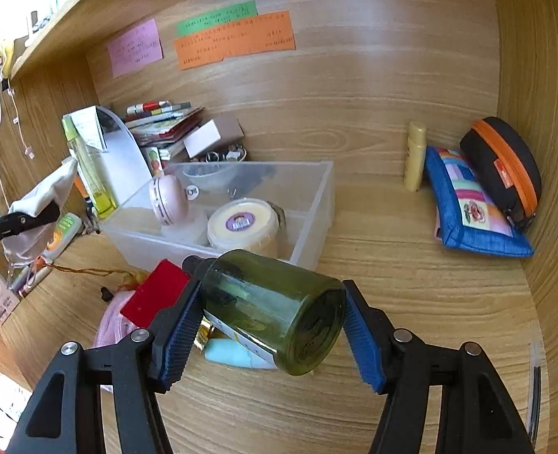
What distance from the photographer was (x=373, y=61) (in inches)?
11.33

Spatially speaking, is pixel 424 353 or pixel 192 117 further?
pixel 192 117

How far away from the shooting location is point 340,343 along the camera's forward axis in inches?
7.87

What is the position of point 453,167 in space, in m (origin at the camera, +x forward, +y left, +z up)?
(0.261, -0.221, 0.073)

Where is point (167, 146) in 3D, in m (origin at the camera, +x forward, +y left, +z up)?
(0.371, 0.180, 0.130)

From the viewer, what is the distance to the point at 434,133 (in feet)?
1.057

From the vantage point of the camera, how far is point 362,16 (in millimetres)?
247

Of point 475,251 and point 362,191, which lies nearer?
point 475,251

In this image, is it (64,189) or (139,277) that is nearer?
(64,189)

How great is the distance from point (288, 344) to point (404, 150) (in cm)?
37.7

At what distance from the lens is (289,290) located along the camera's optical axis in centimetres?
8.7

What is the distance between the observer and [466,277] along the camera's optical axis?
219 millimetres

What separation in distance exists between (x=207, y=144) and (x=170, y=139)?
0.060 metres

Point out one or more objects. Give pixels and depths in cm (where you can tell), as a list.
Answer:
- green glass bottle (274, 311)
- wooden desk (419, 299): 21.7 cm
- clear plastic bin (315, 199)

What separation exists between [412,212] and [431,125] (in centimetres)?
14.1

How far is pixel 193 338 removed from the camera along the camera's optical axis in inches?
3.67

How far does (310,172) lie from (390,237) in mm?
124

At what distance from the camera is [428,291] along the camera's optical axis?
0.721 feet
